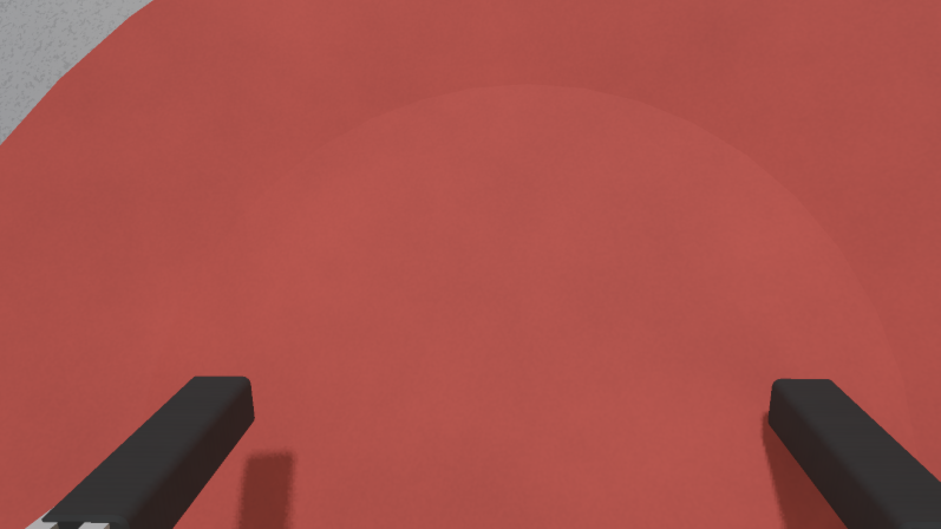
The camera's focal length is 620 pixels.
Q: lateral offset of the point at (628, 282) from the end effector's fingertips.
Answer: 2.4 cm to the right.
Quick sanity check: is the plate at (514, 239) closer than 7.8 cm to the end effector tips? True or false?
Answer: True.
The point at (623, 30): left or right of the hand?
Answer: Right.
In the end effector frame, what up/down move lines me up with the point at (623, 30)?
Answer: 6.4 cm up.
